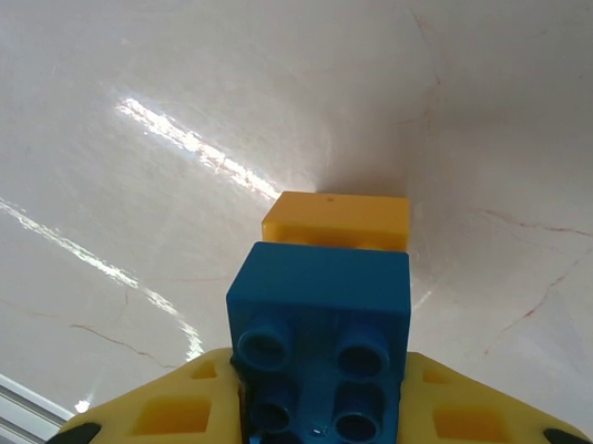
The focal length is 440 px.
Estimate the depth separation of the surface at (491, 287) relative to the surface at (312, 380). Answer: 7.4 centimetres
Between the surface at (406, 11) and the surface at (417, 188), what's the distance? Answer: 5.4 centimetres
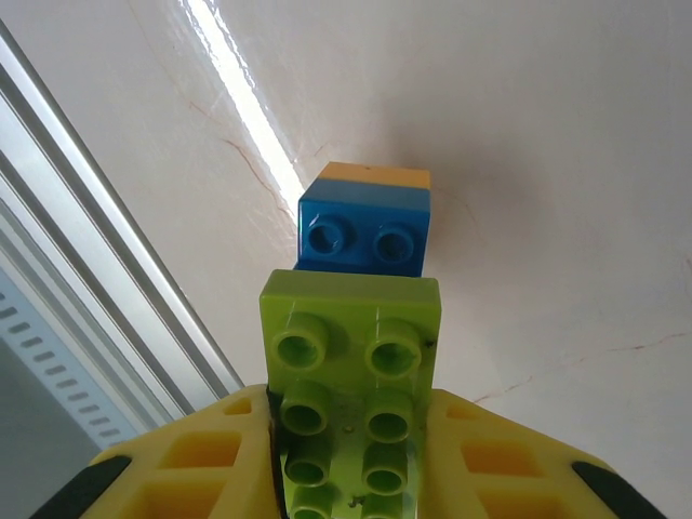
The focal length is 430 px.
Estimate the depth separation of the surface at (67, 384) relative to the surface at (545, 288). Answer: 8.2 centimetres
Between the surface at (581, 335) and the surface at (568, 184), what's the distance? Answer: 7.2 centimetres
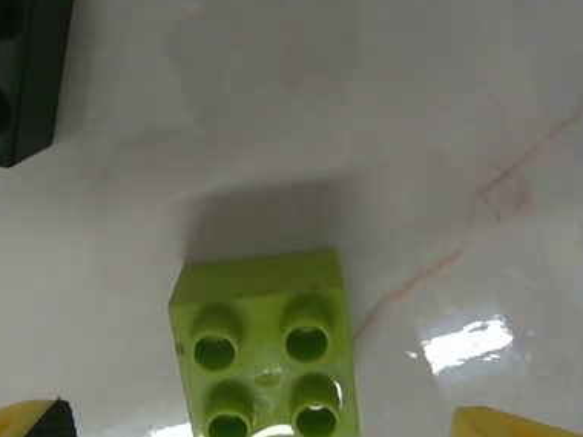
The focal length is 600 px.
Between the surface at (516, 178) and the surface at (92, 376), what's the distance? Answer: 9.8 centimetres
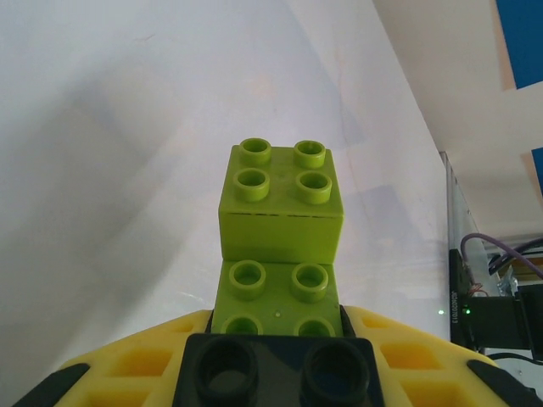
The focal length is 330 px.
Between the surface at (211, 236) and the surface at (81, 78), what's the distance? Answer: 7.6 centimetres
